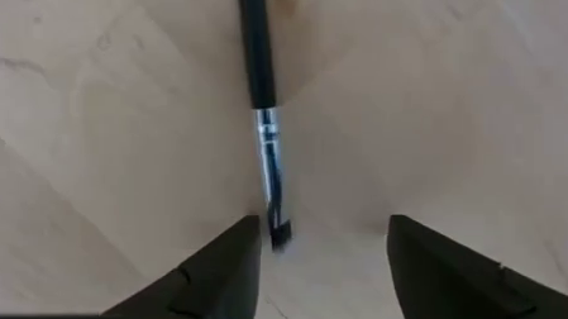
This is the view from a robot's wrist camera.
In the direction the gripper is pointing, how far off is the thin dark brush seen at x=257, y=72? 0.3 in.
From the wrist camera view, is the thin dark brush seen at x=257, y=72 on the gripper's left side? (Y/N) Y.
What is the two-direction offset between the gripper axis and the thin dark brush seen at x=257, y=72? Left 0.7 in and up 1.6 in.
